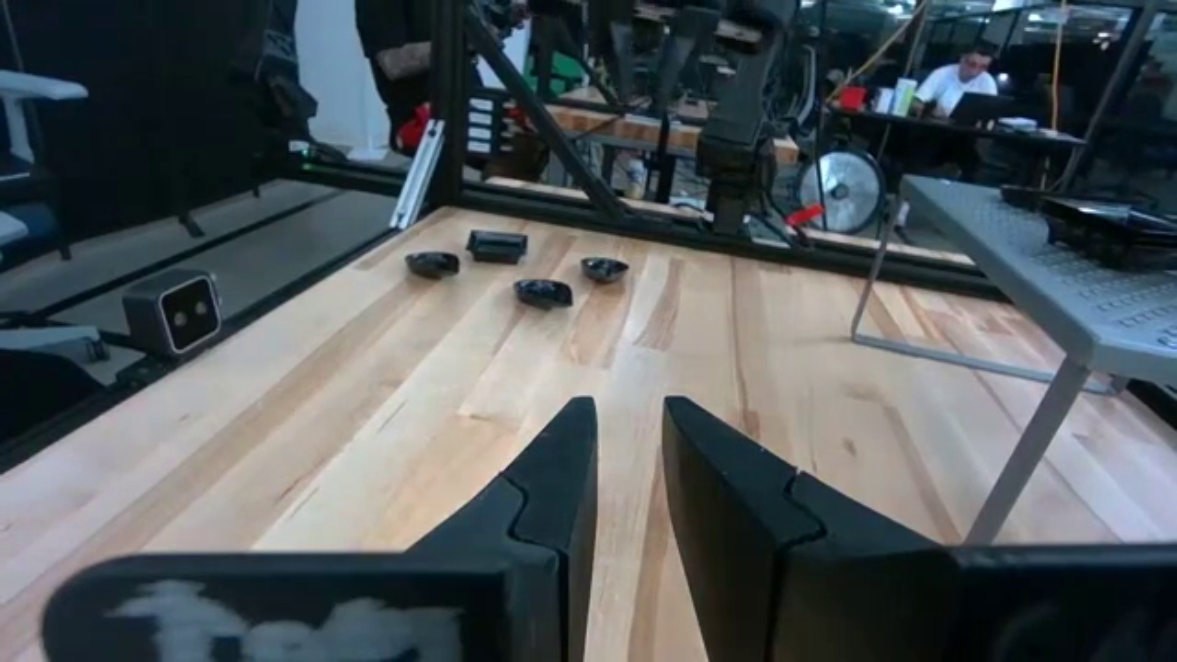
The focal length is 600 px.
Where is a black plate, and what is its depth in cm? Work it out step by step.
Pixel: (545, 295)
Edge pixels: (517, 294), (571, 294)
Size in the image = 571 - 517 = 54 px
True size ~ 4.8 cm
Depth = focal length * true size / size in the image = 600 * 4.8 / 54 = 53.3 cm
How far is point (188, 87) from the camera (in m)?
2.92
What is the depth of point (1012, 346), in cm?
58.3
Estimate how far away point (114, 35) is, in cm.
255.1
